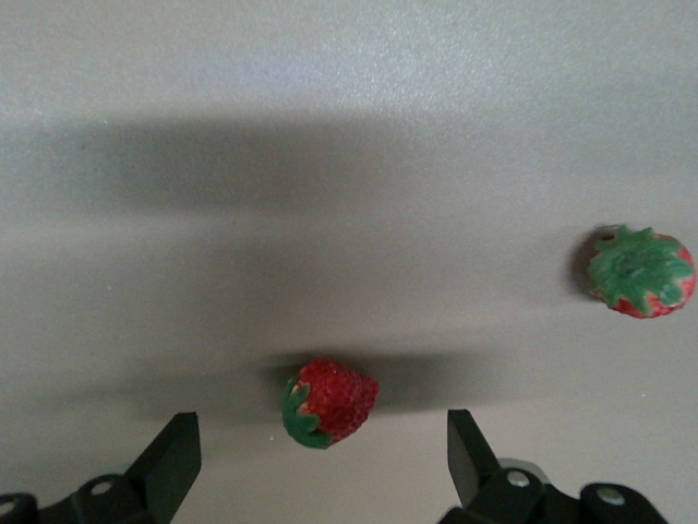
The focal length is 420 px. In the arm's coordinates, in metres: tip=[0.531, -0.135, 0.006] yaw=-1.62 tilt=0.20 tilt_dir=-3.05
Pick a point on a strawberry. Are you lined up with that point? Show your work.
Strawberry: pixel (331, 399)
Where the gripper would land: (323, 417)
Offset right in the picture: about 0.003 m
Offset up in the picture: about 0.016 m
Picture right, in the arm's axes = (cos(yaw), sin(yaw)) = (cos(-1.62), sin(-1.62)) = (-0.049, -0.999)
Picture up, in the arm's axes = (-sin(yaw), cos(yaw)) = (0.999, -0.049)
Move = offset right * picture right + offset up * picture up = 0.003 * (-0.049, -0.999) + 0.016 * (0.999, -0.049) = (0.016, -0.004) m
New position = tip + move = (0.531, -0.135) + (0.016, -0.004) = (0.547, -0.139) m
Length of the move = sqrt(0.016^2 + (-0.004)^2) = 0.016 m
Lined up (within 0.02 m)? 0.016 < 0.02, so yes
